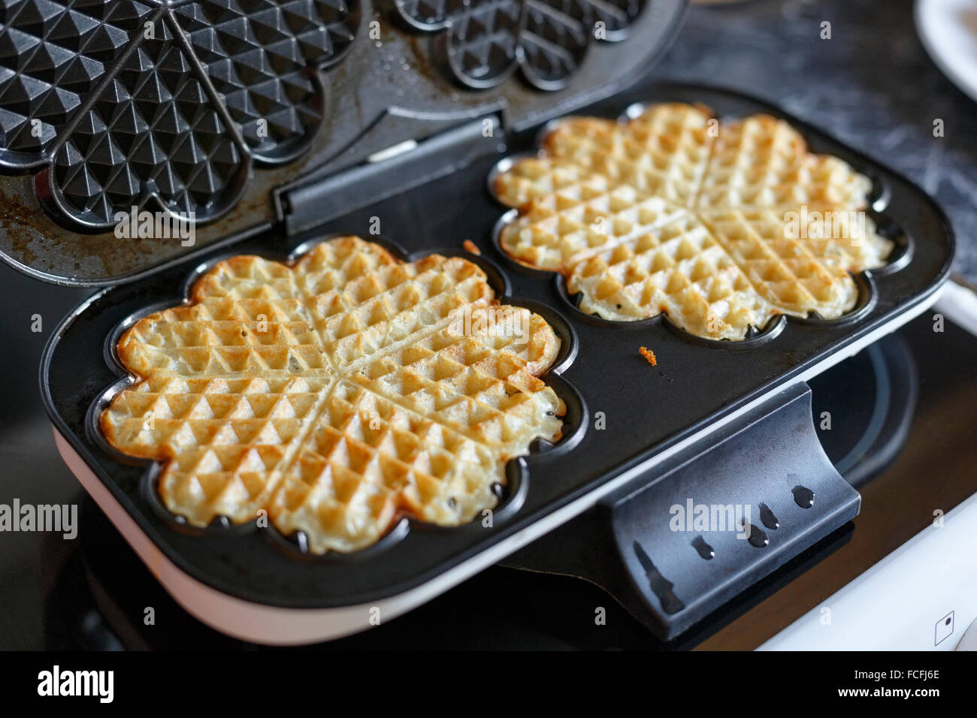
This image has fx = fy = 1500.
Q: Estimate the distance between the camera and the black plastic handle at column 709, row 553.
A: 561 millimeters.
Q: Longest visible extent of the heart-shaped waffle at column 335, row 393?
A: 172 millimeters.
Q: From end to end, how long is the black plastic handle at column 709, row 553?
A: 127 millimeters.
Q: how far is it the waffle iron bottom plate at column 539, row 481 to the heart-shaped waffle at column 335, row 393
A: 92 millimeters.
